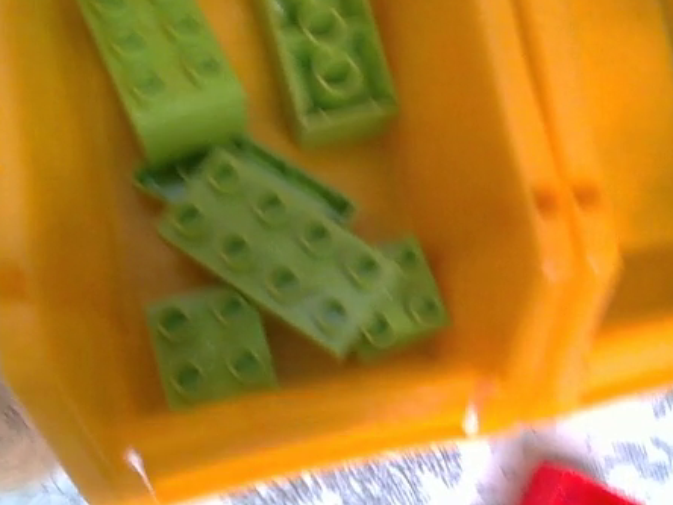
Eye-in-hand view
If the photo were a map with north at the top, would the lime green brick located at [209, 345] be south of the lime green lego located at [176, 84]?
yes
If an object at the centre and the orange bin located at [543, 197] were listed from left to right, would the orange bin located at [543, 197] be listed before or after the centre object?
after
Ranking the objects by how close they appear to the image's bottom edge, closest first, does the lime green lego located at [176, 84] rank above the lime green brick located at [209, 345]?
no
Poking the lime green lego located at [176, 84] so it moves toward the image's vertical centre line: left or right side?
left
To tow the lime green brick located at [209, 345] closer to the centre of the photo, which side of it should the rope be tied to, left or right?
right
